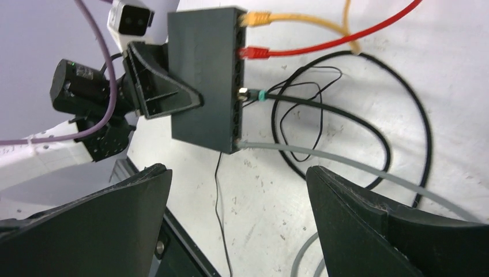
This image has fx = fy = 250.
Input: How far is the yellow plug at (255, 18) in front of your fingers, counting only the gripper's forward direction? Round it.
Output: 0.17 metres
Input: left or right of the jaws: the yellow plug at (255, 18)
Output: Right
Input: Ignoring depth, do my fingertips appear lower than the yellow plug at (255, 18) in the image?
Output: Yes
